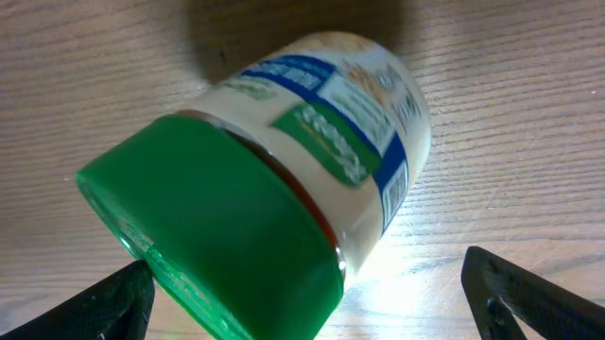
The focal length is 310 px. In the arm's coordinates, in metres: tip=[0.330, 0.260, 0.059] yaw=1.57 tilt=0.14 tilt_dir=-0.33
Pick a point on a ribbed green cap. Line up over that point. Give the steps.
Ribbed green cap: pixel (204, 215)
Spot straight below the gripper: (307, 162)
Offset right in the image ≈ -0.018 m
Offset up in the image ≈ 0.039 m, ignoring height (the point only appears below the landing spot because of the viewpoint)
Image right, in the arm's axes = (cos(yaw), sin(yaw)) = (cos(1.57), sin(1.57)) = (0.001, 1.000)
Image up, in the arm's axes = (-sin(yaw), cos(yaw)) = (-1.000, 0.001)
Move = offset right * image right + offset up * image up = -0.018 * (0.001, 1.000) + 0.039 * (-1.000, 0.001) = (-0.039, -0.018) m
New position = tip + move = (0.330, 0.260) + (-0.039, -0.018) = (0.291, 0.242) m
Length of the move = sqrt((-0.039)^2 + (-0.018)^2) = 0.043 m
Already lined up (within 0.02 m)? 0.043 >= 0.02, so no
